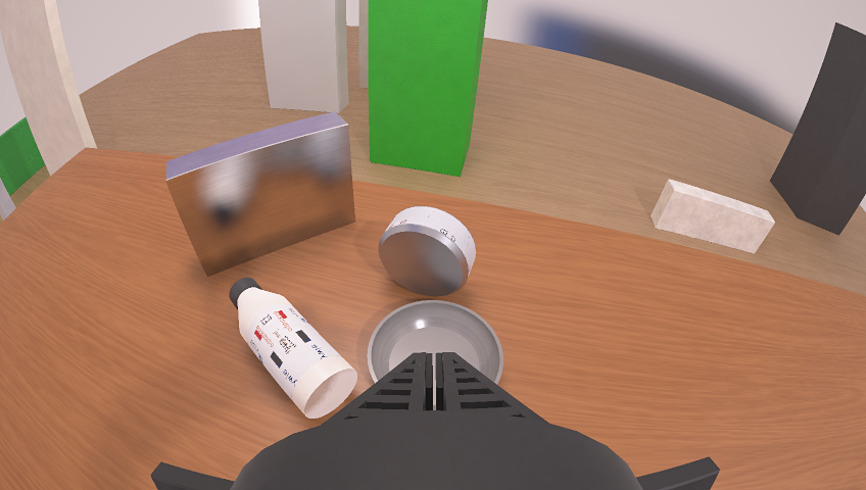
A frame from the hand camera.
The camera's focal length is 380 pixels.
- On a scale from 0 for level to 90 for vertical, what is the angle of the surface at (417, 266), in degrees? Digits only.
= 90
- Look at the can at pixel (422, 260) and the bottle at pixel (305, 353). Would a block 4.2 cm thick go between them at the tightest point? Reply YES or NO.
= YES
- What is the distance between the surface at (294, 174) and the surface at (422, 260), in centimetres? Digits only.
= 15.1
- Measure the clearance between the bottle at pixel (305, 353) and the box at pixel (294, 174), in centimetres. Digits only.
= 6.0
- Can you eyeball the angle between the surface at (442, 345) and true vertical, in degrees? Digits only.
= 90
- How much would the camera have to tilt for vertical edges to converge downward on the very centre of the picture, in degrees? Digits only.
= 47
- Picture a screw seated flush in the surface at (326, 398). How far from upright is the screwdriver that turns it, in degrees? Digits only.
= 90
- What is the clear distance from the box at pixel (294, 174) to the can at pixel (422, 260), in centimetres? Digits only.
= 7.7
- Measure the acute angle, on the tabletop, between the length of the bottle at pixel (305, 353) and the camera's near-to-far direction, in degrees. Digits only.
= 52
